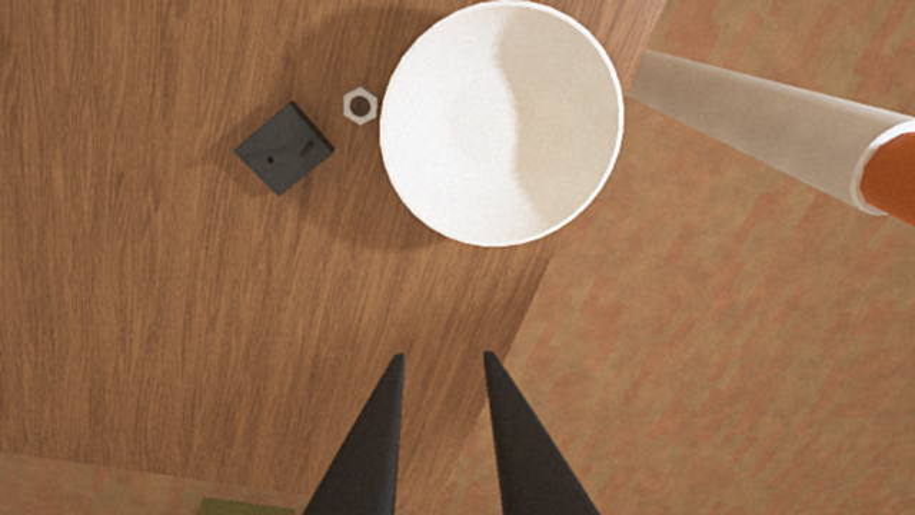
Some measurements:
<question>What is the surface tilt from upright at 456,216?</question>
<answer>about 29 degrees</answer>
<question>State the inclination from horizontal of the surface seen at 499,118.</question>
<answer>about 0 degrees</answer>
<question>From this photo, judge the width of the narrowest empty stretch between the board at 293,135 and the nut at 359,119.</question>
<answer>about 2.8 cm</answer>
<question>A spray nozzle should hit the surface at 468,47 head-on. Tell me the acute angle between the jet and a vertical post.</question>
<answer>about 42 degrees</answer>
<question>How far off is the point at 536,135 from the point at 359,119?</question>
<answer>about 15.0 cm</answer>
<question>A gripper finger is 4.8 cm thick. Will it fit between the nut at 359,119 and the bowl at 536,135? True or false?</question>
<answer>false</answer>
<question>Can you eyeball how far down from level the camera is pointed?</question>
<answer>about 62 degrees</answer>
